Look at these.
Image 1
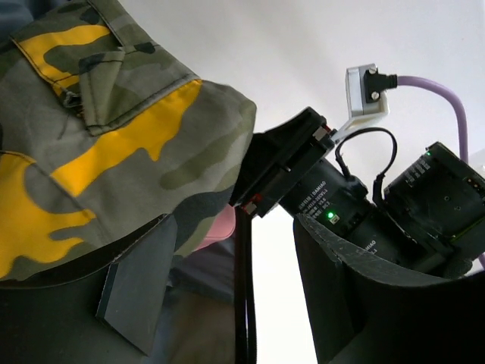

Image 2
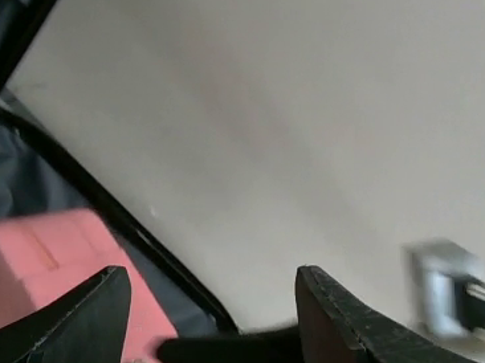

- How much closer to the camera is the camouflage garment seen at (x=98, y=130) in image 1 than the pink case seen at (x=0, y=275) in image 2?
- 11.5 centimeters.
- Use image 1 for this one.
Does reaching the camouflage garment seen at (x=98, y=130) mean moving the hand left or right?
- Left.
